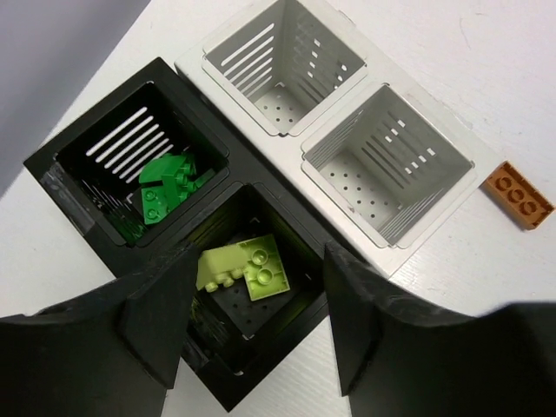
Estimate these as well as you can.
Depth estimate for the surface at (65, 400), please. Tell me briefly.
Roughly 49mm from the viewpoint.

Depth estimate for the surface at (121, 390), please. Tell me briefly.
Roughly 65mm from the viewpoint.

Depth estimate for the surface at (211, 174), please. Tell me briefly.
Roughly 275mm from the viewpoint.

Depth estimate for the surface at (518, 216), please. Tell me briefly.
Roughly 325mm from the viewpoint.

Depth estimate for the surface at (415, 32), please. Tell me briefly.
Roughly 375mm from the viewpoint.

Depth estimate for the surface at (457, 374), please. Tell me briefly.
Roughly 31mm from the viewpoint.

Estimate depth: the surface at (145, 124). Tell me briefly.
About 245mm.

